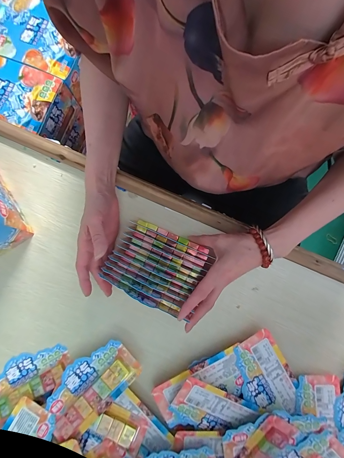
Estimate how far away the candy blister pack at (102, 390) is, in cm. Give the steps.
Edges: (133, 356), (52, 440)
Actual span ≈ 16.8 cm
Span in pixels = √((133 - 52)² + (440 - 356)²) = 117 px
Focal length ≈ 230 px
Distance from the camera = focal length × actual span / span in pixels = 230 × 16.8 / 117 = 33.0 cm
